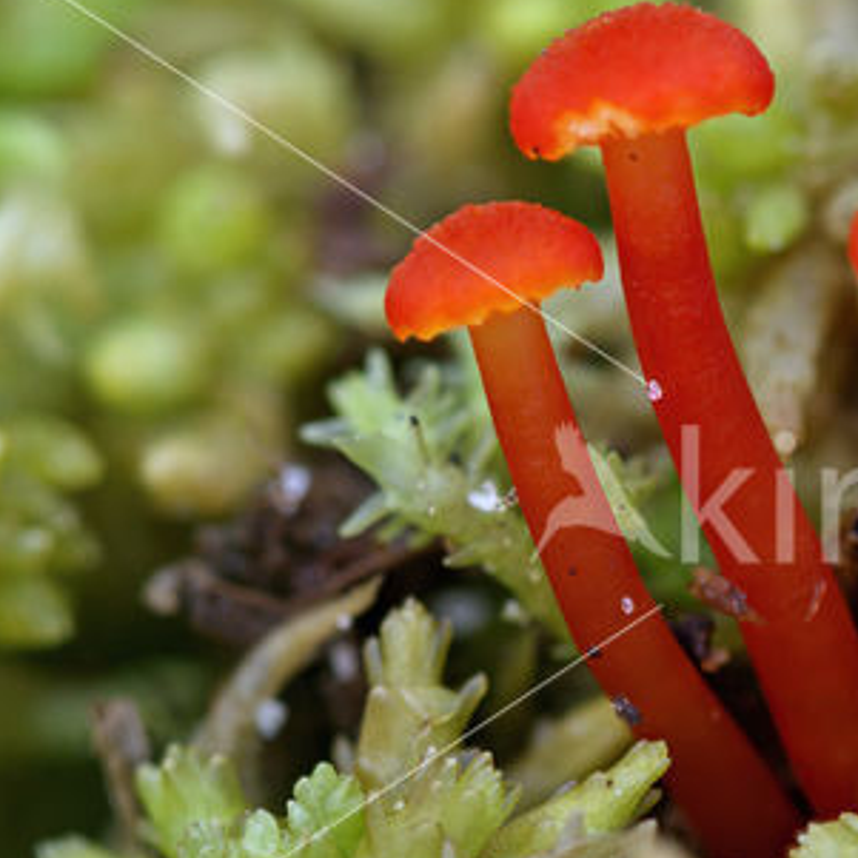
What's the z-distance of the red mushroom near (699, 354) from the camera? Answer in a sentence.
The depth is 9.8 centimeters.
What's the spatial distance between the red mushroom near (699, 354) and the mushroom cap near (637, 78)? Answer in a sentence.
They're about 1.2 centimeters apart.
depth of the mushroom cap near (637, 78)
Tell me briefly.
Estimated at 9.2 centimeters.
